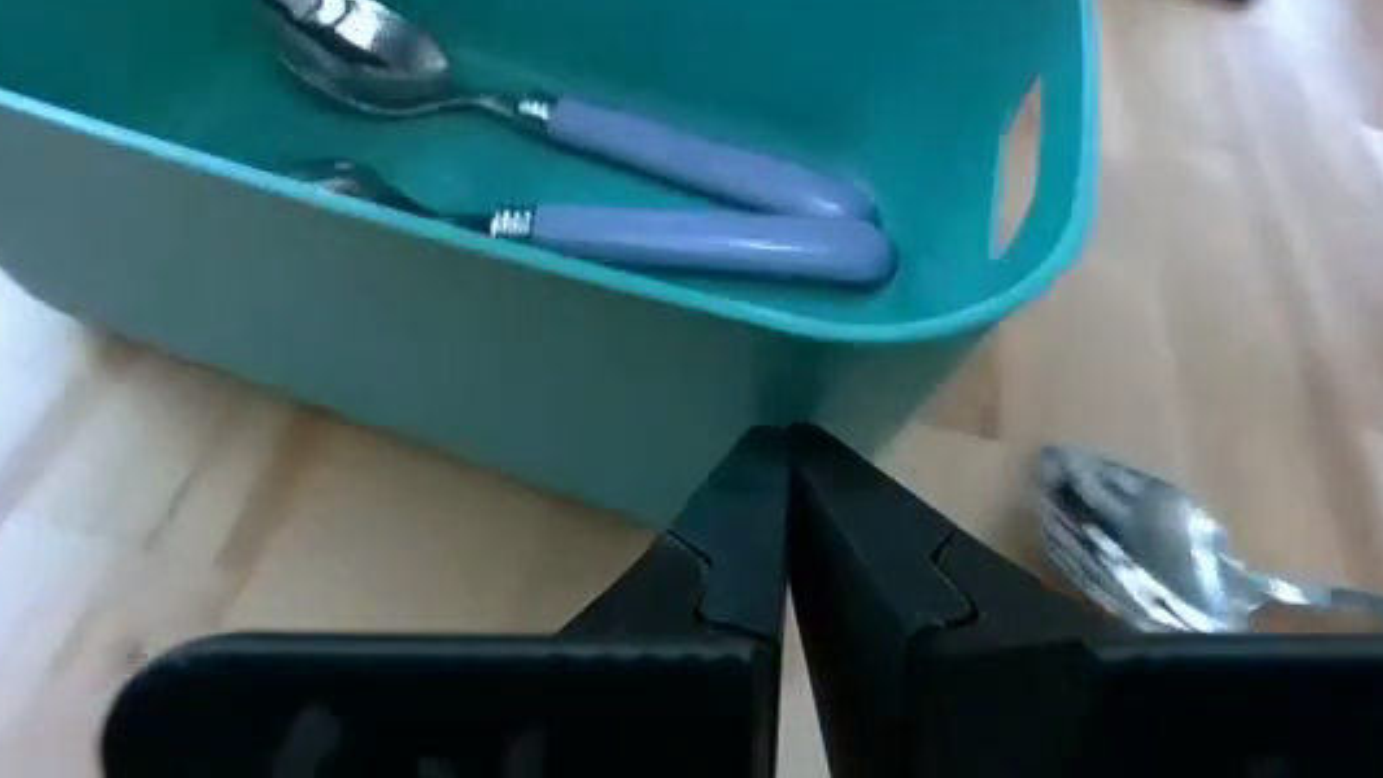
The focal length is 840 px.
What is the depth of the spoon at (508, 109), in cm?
21.1
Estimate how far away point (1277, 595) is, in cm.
16.8
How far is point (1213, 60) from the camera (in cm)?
30.6
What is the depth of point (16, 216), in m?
0.131
